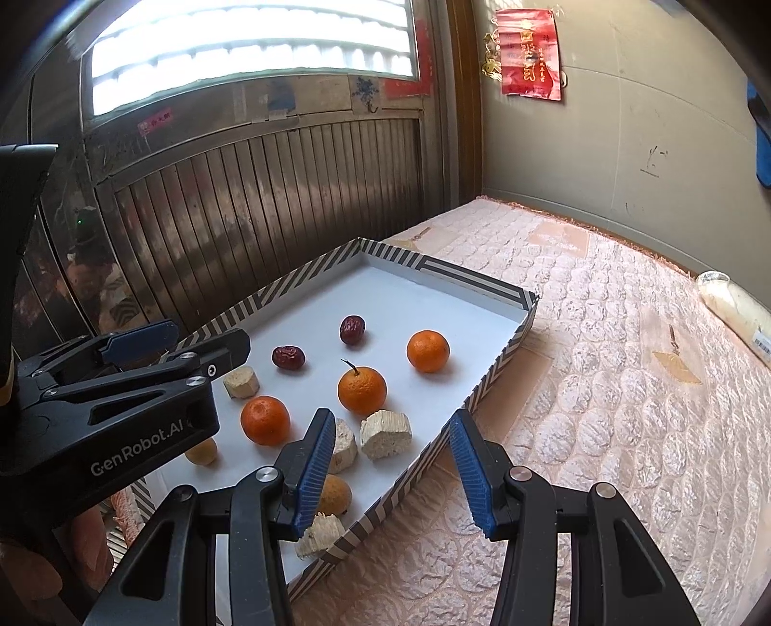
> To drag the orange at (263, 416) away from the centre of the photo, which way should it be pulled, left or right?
left
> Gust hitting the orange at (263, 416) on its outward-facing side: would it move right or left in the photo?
right
